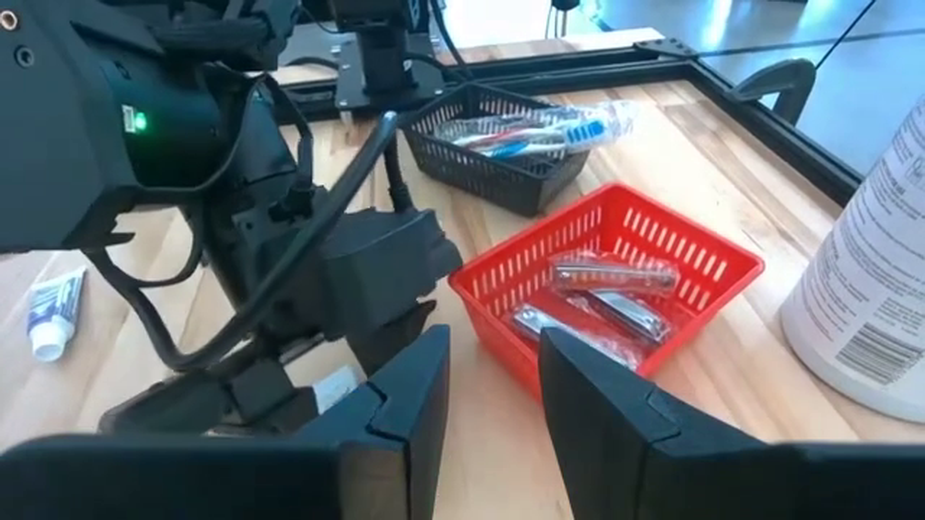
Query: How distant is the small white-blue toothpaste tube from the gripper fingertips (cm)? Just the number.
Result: 38.8
